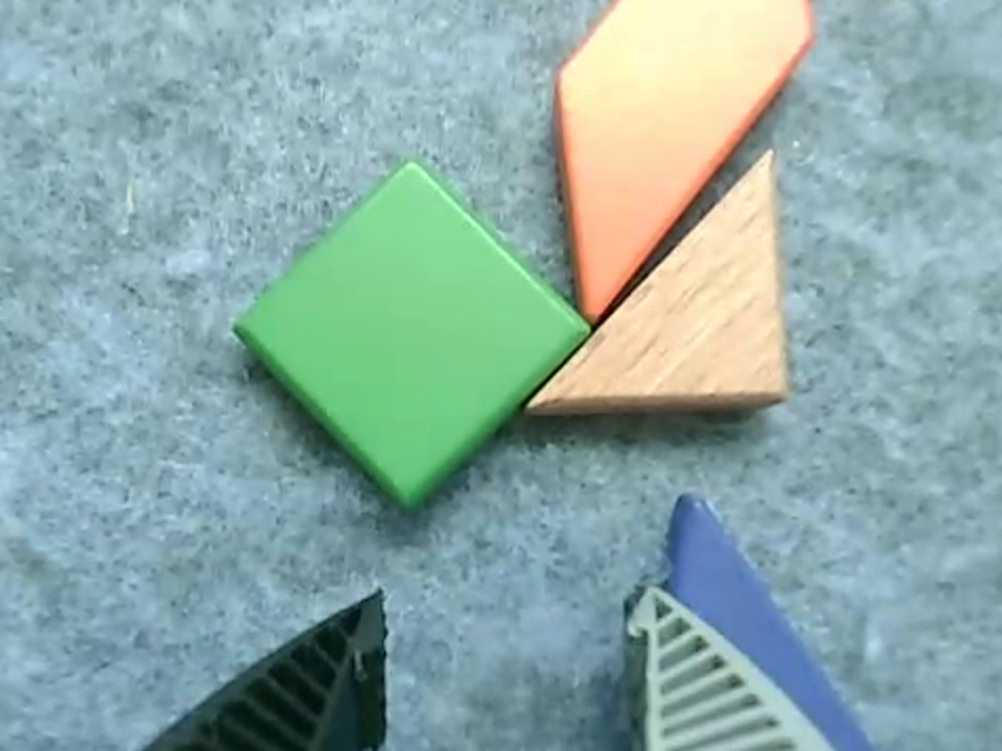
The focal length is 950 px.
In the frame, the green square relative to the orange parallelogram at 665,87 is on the left.
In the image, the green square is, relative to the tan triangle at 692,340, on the left.
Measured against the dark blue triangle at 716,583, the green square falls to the left in the image.
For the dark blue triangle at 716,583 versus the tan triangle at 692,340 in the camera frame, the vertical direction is down.
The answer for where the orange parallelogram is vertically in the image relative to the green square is up.
